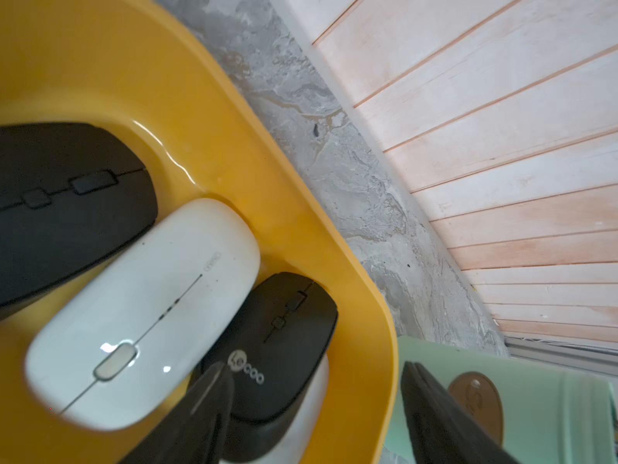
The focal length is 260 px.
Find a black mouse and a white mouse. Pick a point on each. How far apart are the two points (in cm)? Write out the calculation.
Black mouse: pixel (273, 342), depth ≈ 13.8 cm
White mouse: pixel (129, 337), depth ≈ 10.2 cm
Difference across the image ≈ 5.3 cm
Depth difference = 13.8 - 10.2 = 3.6 cm
Straight-line distance = sqrt(difference across the image^2 + depth difference^2) = sqrt(5.3^2 + 3.6^2) = 6.4 cm
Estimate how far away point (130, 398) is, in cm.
10.1
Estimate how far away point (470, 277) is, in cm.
48.5
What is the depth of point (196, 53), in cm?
10.6
